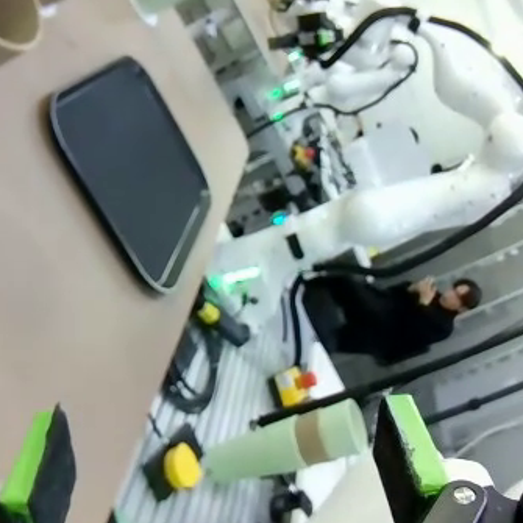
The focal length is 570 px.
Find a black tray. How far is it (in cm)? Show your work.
Location: (131, 164)
Opposite edges: (85, 80), (187, 258)
Size in the image = √((187 − 85)² + (258 − 80)²) = 205 px
Physical size ≈ 26.0 cm
Depth = focal length × physical size / size in the image = 570 × 26.0 / 205 = 72.3 cm
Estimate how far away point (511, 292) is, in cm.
393.8
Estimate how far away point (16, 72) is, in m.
0.563
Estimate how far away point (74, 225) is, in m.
0.557
